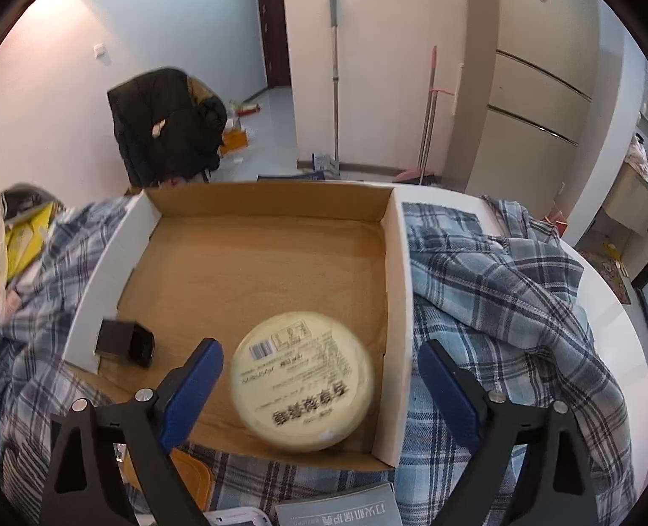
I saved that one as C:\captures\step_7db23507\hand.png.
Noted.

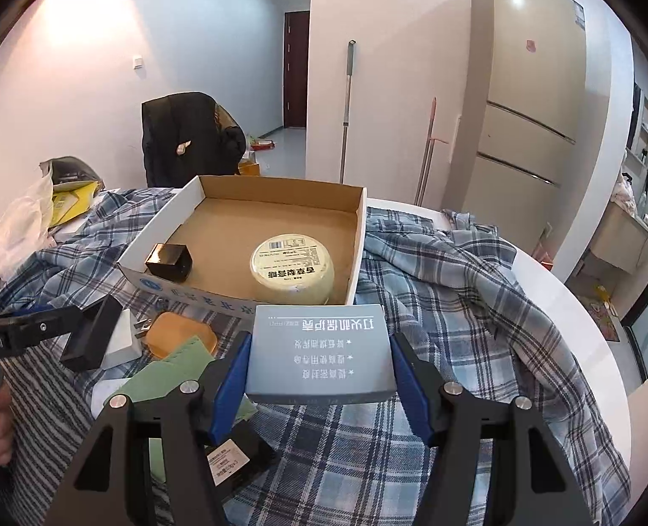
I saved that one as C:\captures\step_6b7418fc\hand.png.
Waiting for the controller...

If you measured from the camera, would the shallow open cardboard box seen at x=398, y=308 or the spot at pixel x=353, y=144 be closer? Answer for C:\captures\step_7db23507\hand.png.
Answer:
the shallow open cardboard box seen at x=398, y=308
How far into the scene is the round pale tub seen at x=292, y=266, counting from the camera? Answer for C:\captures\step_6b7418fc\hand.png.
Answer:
0.202 m
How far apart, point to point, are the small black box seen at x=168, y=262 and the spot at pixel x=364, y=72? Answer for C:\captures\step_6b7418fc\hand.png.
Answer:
1.524 m
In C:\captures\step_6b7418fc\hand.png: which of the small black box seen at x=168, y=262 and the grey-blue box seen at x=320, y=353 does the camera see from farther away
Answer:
the small black box
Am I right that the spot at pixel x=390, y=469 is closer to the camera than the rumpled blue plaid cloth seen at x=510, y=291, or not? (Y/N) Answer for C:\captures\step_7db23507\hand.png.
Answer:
Y
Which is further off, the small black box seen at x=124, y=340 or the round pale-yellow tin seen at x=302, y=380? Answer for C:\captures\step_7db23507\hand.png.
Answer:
the small black box
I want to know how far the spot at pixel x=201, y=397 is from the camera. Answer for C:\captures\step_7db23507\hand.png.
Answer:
0.081 m
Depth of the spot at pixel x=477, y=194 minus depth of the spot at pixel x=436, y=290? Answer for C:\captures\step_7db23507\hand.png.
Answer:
0.852 m
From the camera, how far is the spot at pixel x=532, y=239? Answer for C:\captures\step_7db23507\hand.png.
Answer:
0.201 m
